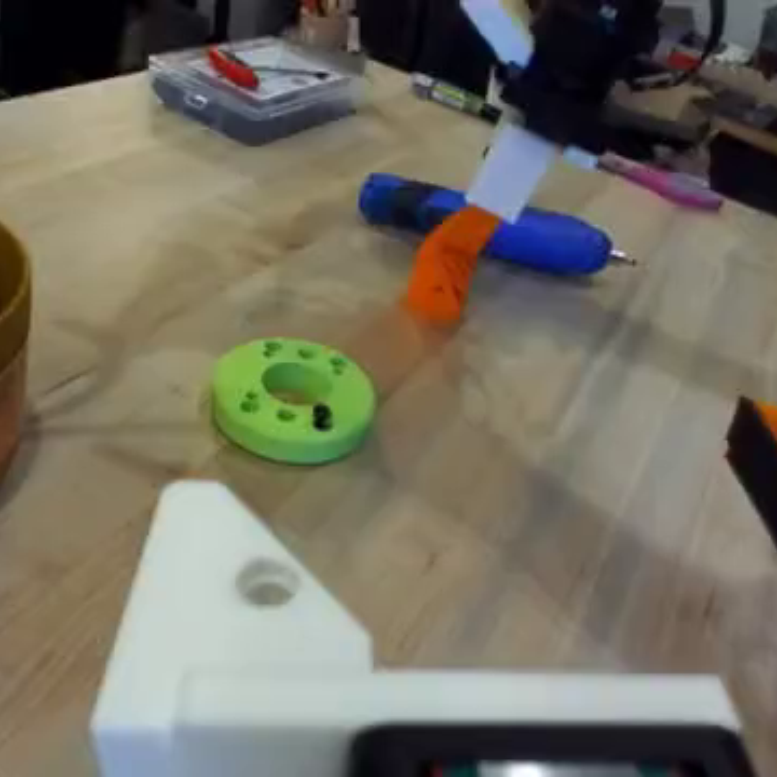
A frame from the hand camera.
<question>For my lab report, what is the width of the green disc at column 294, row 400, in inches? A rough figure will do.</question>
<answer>~3 in</answer>
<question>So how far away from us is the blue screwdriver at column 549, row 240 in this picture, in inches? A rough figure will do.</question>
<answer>~24 in</answer>
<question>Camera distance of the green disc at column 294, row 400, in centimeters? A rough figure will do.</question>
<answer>~44 cm</answer>
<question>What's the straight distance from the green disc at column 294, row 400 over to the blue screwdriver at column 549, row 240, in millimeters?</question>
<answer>~285 mm</answer>
